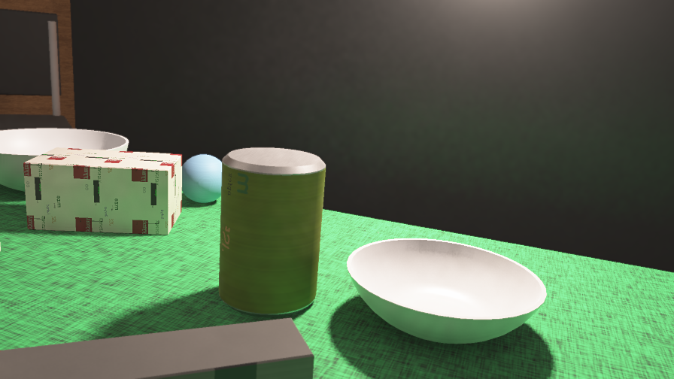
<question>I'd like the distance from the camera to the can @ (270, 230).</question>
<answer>approximately 0.365 meters</answer>
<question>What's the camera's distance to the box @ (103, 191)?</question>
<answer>approximately 0.510 meters</answer>
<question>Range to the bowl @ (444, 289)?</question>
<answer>approximately 0.440 meters</answer>
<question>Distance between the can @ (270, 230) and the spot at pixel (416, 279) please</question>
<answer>approximately 0.143 meters</answer>
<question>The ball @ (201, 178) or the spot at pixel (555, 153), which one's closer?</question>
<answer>the ball @ (201, 178)</answer>
